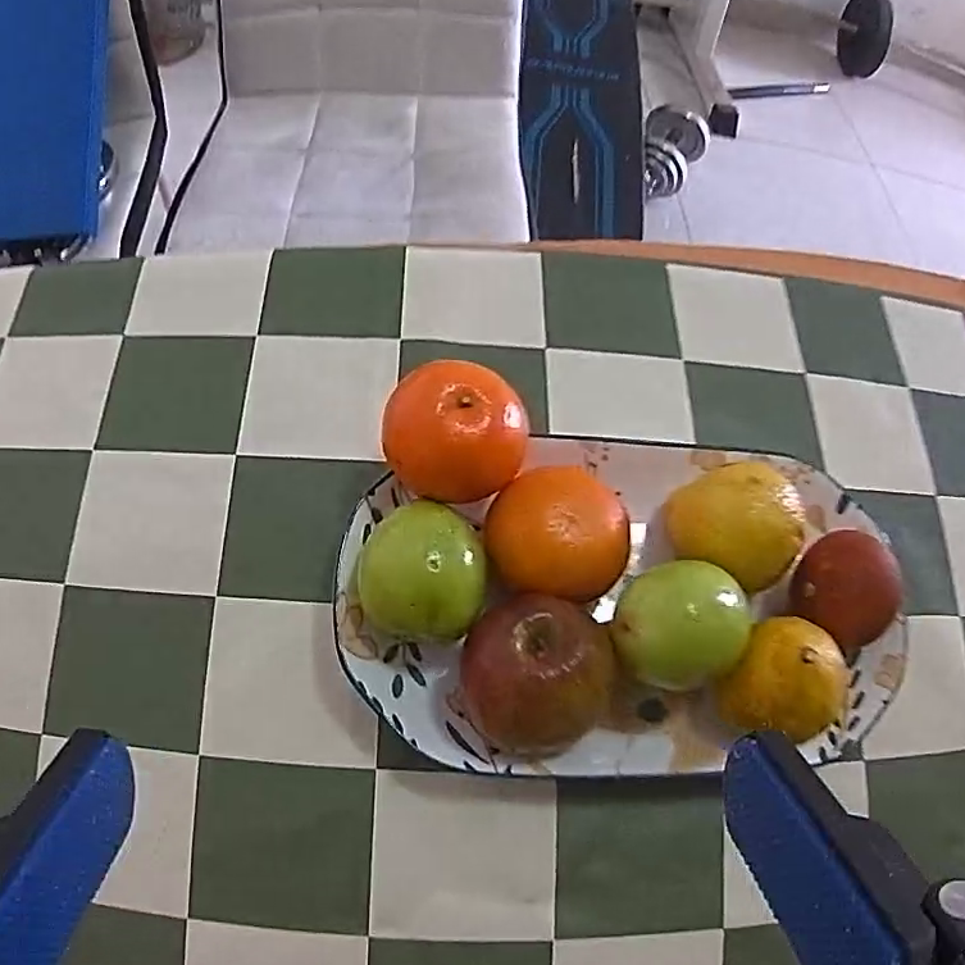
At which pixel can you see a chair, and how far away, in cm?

(368, 28), 85.8 centimeters

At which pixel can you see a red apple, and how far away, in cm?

(537, 672), 28.1 centimeters

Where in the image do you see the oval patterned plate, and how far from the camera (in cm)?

(881, 669), 32.2 centimeters

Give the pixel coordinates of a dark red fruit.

(845, 588)

